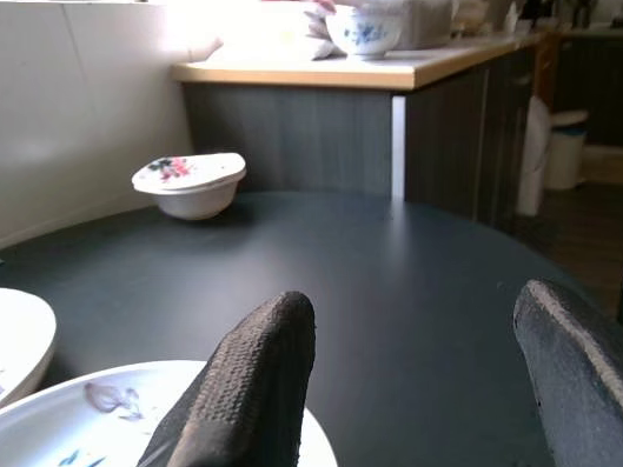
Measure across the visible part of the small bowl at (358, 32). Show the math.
Actual size ≈ 10.9 cm
Edges: (329, 32), (401, 32)
Size in the image = 401 − 329 = 72 px
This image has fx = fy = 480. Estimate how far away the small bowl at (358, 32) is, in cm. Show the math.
Depth = focal length × actual size / size in the image = 480 × 10.9 / 72 = 72.7 cm
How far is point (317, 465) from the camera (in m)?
0.23
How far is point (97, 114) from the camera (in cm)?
66.6
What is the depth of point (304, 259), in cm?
49.8
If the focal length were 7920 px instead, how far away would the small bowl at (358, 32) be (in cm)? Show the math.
Depth = focal length × actual size / size in the image = 7920 × 10.9 / 72 = 1199.0 cm
